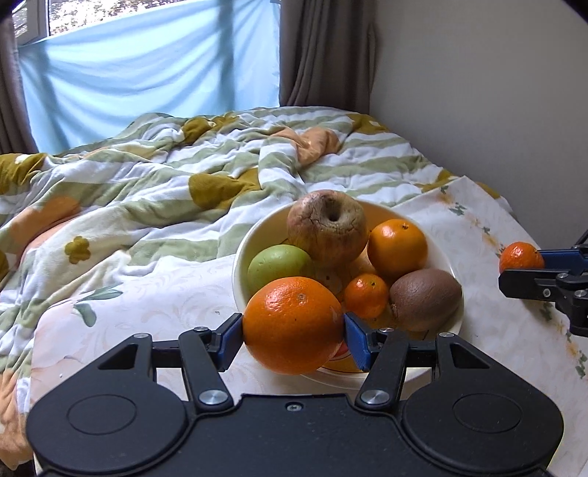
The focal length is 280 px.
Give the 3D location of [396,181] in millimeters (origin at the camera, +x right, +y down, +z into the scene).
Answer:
(281, -208, 700)

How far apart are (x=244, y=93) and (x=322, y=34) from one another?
19.71 inches

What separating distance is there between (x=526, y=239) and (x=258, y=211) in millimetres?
467

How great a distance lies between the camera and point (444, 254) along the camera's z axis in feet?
0.775

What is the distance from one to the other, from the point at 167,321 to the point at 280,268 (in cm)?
11.3

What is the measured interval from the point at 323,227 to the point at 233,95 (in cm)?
129.9

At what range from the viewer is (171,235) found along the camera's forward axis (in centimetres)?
54.1

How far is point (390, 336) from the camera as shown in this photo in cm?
9.8

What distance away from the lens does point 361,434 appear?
0.049 m

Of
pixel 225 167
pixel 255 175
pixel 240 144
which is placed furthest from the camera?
pixel 240 144

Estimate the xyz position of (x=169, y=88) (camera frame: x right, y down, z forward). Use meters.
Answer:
(-0.591, -0.797, 1.025)

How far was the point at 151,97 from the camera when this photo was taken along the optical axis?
1.011 metres

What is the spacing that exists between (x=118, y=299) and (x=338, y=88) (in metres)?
1.379

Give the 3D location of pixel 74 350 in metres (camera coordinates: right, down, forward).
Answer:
(-0.202, 0.086, 0.181)

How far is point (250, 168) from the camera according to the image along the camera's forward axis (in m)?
0.707

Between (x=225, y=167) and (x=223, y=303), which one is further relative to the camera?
(x=225, y=167)

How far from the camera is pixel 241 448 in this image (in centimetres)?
4.5

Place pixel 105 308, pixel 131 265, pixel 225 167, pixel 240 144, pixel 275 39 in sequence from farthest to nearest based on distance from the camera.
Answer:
pixel 275 39 → pixel 240 144 → pixel 225 167 → pixel 131 265 → pixel 105 308

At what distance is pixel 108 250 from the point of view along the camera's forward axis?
492 mm

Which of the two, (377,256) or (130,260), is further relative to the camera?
(130,260)

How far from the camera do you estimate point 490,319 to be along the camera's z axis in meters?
0.225

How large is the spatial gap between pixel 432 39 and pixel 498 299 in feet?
3.354

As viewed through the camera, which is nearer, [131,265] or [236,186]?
[131,265]
